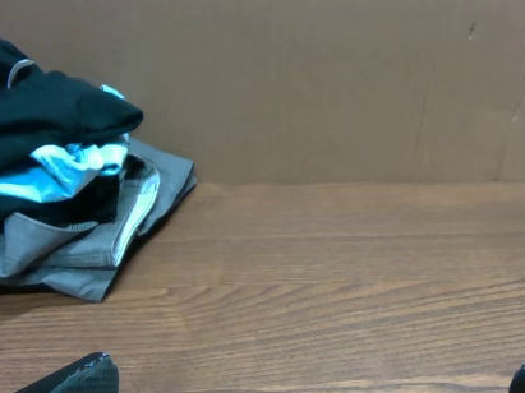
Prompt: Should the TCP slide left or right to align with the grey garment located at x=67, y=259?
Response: I'm going with left.

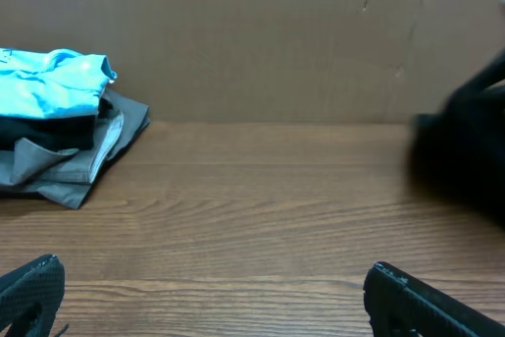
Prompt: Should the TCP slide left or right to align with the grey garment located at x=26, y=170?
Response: I'm going with left.

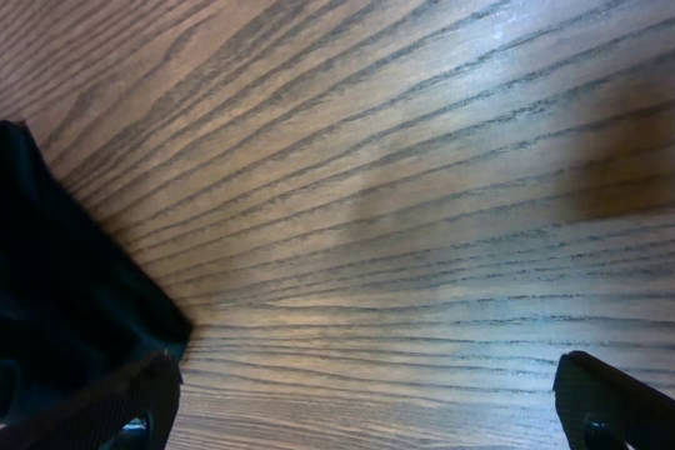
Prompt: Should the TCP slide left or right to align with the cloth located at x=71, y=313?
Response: I'm going with left.

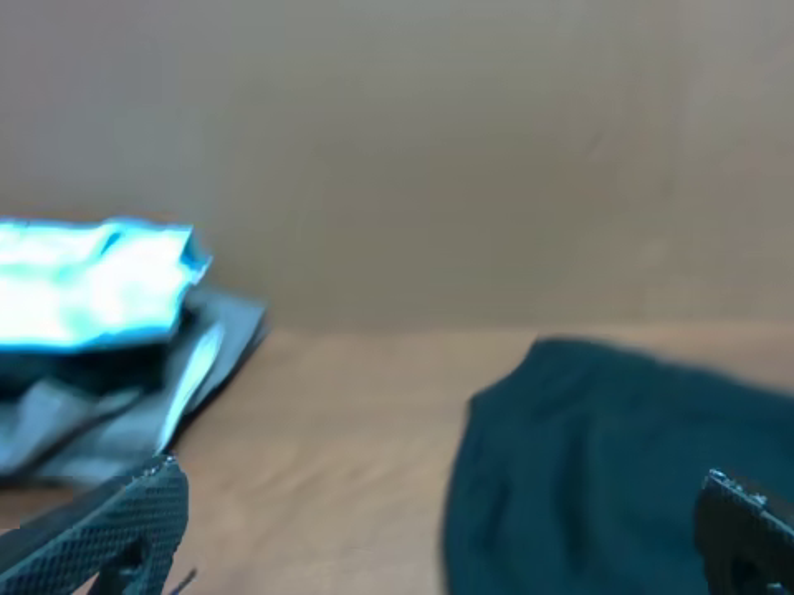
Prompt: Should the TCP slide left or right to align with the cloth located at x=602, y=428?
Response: I'm going with right.

